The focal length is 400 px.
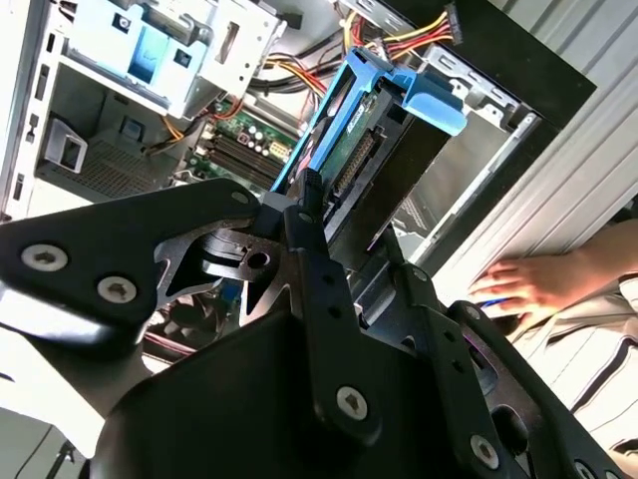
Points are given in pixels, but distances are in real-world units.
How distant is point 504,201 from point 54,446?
147.6 centimetres

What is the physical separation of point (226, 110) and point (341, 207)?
1.084 ft

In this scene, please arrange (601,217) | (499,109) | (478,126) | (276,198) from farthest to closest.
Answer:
(601,217), (478,126), (499,109), (276,198)

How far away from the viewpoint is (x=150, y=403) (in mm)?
57

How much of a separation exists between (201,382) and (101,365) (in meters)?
0.018

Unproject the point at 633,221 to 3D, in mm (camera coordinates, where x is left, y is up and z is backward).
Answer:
(-476, 25, -588)

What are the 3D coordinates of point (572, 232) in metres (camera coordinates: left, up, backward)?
(-0.349, 0.008, -0.535)

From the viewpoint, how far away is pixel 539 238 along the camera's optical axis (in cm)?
54.2

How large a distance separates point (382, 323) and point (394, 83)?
3.24 inches

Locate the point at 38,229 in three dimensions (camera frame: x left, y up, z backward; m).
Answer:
(0.051, 0.002, -0.071)

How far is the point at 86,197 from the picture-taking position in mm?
335

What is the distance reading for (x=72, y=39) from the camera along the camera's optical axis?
0.260 metres

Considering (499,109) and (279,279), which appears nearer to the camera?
(279,279)

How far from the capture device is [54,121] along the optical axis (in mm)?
298

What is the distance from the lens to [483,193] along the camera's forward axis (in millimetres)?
317

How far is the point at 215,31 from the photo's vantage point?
26.6cm

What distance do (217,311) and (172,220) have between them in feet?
1.377

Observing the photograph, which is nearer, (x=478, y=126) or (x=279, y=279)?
(x=279, y=279)

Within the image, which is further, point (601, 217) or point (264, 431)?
point (601, 217)

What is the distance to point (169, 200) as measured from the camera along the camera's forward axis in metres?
0.096

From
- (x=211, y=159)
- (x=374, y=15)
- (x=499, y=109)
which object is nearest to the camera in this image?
(x=374, y=15)

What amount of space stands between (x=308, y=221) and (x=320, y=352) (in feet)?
0.173

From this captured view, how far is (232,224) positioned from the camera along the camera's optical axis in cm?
10.6
